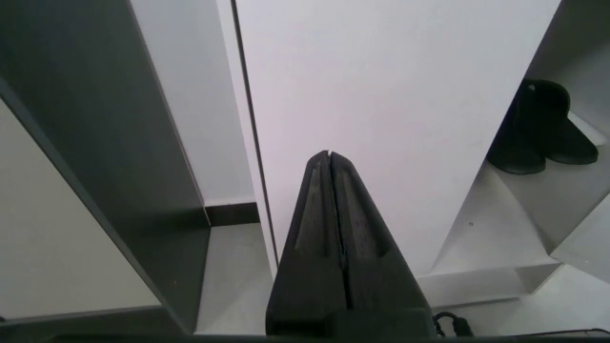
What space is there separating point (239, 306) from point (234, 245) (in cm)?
15.3

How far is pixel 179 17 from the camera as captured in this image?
19.62 inches

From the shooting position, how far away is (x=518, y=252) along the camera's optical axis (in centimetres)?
58.7

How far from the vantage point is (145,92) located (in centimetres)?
50.6

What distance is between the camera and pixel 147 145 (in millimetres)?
501

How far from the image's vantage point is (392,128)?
313 millimetres

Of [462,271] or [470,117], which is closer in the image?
[470,117]

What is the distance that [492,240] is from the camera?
1.983 ft

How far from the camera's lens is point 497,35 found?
0.852ft

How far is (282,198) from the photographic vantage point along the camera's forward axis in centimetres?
36.4

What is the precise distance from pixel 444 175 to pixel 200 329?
1.882ft

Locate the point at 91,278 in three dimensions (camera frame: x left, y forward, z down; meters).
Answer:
(0.302, 0.454, 0.149)

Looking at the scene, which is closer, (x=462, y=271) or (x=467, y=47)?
(x=467, y=47)

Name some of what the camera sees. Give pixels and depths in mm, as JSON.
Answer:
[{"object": "shelf", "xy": [496, 204], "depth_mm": 659}]

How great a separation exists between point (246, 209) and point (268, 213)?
44.1 centimetres

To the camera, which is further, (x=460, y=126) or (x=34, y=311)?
(x=34, y=311)

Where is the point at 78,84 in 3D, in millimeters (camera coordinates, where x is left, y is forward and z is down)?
(246, 348, -100)

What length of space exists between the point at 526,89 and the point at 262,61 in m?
0.48
